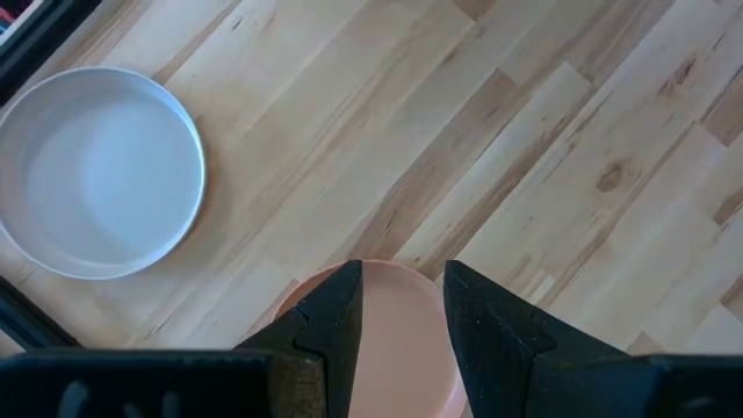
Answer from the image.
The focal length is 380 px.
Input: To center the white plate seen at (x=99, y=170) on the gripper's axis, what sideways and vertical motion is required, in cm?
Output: left 26.4, down 2.5
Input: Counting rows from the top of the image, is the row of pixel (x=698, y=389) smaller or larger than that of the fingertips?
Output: larger
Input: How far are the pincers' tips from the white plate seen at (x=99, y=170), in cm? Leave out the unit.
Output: 35.6
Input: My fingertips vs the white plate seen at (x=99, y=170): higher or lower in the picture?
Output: lower
